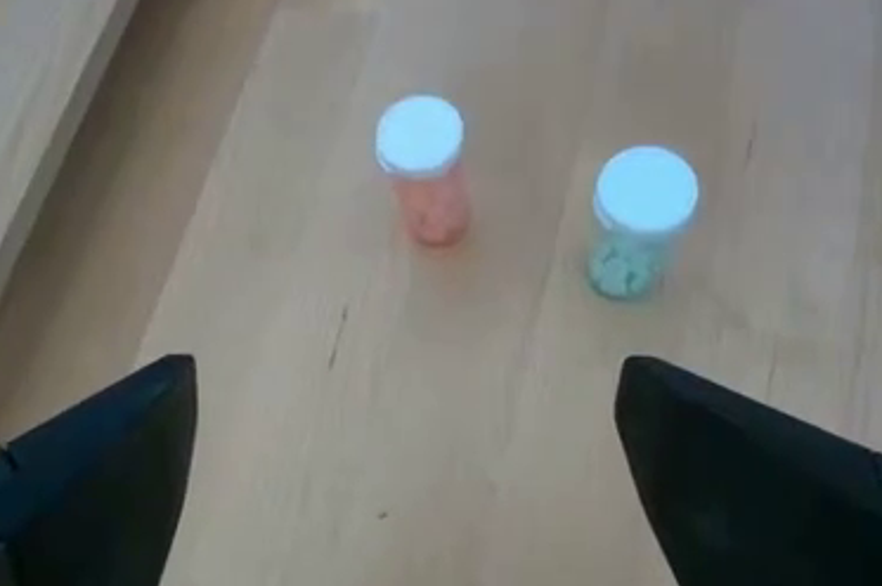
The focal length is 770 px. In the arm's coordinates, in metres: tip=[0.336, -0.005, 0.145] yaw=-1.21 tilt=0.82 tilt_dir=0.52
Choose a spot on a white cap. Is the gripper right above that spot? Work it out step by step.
White cap: at (419, 131)
Where the gripper would land: (450, 539)
Gap right in the picture ~ 0.001 m
Gap up in the picture ~ 0.110 m
Picture right, in the arm's axes = (cos(yaw), sin(yaw)) = (cos(-1.21), sin(-1.21)) = (0.353, -0.936)
Picture up, in the arm's axes = (-sin(yaw), cos(yaw)) = (0.936, 0.353)
Move = gap right * picture right + gap up * picture up = 0.001 * (0.353, -0.936) + 0.110 * (0.936, 0.353) = (0.103, 0.038) m
Target = tip + move = (0.336, -0.005) + (0.103, 0.038) = (0.439, 0.033) m
Length of the move = sqrt(0.103**2 + 0.038**2) = 0.110 m
Lined up (within 0.02 m)? 0.110 >= 0.02, so no
